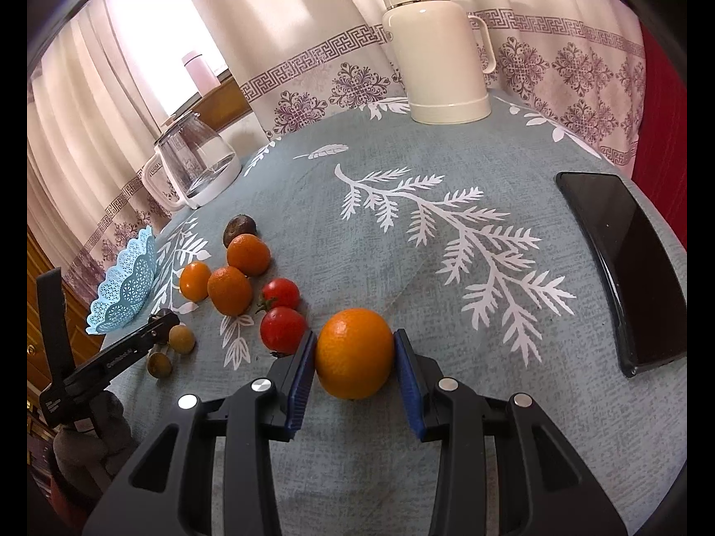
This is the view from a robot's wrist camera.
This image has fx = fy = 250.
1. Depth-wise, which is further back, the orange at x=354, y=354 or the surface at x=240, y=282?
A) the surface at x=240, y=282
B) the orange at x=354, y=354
A
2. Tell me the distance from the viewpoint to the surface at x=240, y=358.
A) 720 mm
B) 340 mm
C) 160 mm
C
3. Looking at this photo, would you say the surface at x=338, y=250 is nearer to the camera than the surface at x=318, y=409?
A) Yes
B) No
B
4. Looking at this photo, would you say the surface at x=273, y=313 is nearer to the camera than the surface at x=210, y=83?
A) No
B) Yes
B
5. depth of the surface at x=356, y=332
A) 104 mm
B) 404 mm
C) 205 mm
A
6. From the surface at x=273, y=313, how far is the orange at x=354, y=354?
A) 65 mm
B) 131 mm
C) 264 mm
A
